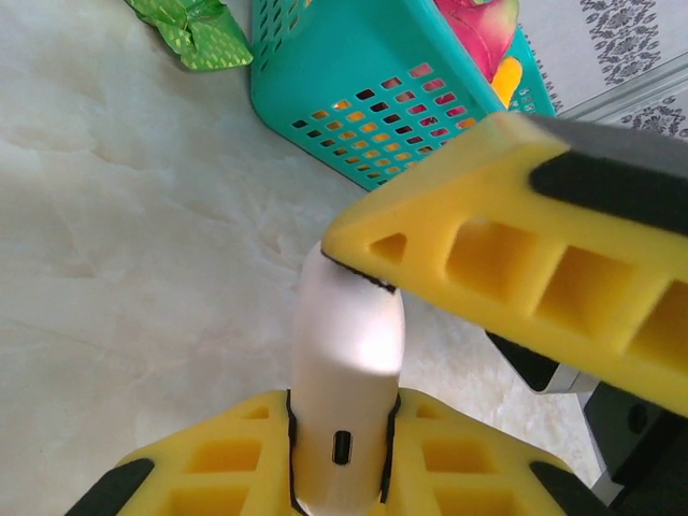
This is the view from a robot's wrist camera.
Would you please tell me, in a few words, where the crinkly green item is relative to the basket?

Next to it, on the left

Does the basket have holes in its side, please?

Yes, its side has rows of small holes.

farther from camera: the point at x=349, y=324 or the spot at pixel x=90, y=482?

The spot at pixel x=90, y=482 is deeper.

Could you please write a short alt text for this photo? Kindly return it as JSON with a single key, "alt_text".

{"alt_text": "Yellow gripper fingers around a smooth, pale rounded object above a marbled surface, with a teal basket behind."}

